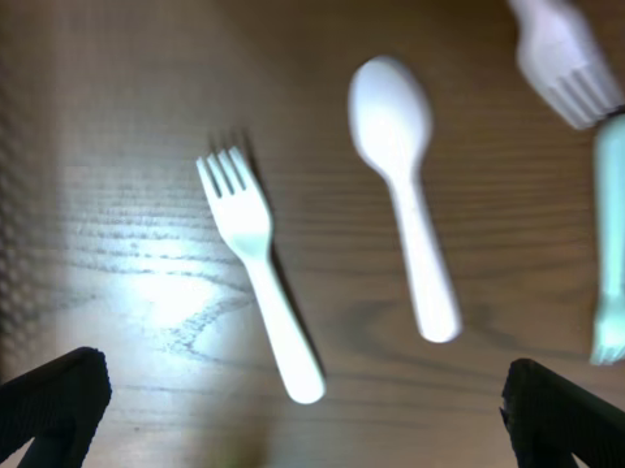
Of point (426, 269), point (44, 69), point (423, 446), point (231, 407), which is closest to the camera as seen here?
point (44, 69)

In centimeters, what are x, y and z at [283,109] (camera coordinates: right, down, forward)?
(-1.4, -5.8, 19.6)

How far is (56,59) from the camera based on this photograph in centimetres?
17.8

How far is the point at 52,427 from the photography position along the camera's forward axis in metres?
0.077

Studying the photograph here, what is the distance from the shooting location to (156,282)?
224 mm

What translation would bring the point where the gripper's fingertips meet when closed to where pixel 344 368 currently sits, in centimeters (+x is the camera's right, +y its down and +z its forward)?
(2.2, 4.8, 16.3)

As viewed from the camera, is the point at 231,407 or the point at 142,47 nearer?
the point at 142,47

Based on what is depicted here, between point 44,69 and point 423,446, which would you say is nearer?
point 44,69

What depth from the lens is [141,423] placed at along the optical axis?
26.0 cm

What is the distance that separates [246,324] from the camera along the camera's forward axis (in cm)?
23.9

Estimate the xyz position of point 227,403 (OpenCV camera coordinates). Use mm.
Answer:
(-53, 105, 260)

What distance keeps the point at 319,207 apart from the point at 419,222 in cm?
5.4

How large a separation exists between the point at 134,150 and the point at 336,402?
0.625ft

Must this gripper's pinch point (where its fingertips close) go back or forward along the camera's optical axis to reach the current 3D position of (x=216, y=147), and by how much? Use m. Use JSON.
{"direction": "forward", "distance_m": 0.104}

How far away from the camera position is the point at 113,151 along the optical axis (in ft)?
0.641

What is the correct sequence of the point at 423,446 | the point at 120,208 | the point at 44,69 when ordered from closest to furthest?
the point at 44,69, the point at 120,208, the point at 423,446

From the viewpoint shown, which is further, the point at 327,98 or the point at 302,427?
the point at 302,427

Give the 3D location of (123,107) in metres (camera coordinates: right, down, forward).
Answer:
(-0.086, -0.058, 0.188)

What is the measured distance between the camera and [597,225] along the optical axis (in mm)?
237

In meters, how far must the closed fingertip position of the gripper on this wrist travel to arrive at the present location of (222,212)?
0.132

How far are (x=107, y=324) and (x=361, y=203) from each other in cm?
15.4

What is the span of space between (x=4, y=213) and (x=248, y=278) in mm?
123

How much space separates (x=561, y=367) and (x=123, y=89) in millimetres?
302

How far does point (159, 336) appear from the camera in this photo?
236mm

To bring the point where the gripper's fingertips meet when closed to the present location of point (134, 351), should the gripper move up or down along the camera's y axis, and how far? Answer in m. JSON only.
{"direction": "down", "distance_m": 0.033}

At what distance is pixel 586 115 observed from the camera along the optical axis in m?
0.210

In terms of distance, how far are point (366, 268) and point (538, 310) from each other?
0.111 meters
